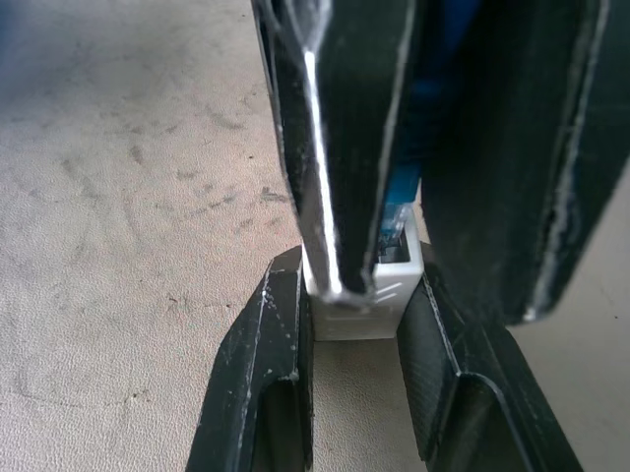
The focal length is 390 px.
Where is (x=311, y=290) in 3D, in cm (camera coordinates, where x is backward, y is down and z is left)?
(-8.4, 1.1, 0.1)

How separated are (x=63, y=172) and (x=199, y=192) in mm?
41

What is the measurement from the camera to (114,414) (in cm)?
8.2

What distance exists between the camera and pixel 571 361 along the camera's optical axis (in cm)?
9.0

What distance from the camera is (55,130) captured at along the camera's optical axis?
0.122 metres

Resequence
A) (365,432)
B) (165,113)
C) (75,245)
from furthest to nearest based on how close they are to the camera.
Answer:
(165,113), (75,245), (365,432)

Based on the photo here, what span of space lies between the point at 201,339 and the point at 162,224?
3.6 cm

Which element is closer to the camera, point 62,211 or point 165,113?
point 62,211

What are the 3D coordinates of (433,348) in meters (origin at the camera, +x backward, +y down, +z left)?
(-0.066, 0.019, -0.020)

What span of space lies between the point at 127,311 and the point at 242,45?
0.372ft

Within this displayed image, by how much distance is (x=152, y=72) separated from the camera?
0.141 meters

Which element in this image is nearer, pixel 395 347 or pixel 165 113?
pixel 395 347

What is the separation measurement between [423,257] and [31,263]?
0.096m

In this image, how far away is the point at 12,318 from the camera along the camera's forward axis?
8.9 centimetres

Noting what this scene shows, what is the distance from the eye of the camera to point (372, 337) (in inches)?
3.17

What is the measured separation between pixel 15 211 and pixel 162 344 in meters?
0.058

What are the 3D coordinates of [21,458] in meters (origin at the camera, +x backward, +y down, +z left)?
(-0.075, 0.043, 0.058)

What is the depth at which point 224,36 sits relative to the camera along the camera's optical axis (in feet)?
0.512

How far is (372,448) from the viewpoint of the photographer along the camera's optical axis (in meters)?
0.076

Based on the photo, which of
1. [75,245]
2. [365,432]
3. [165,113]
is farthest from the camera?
[165,113]

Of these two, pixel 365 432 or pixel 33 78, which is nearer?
pixel 365 432

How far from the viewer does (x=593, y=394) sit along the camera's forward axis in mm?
86
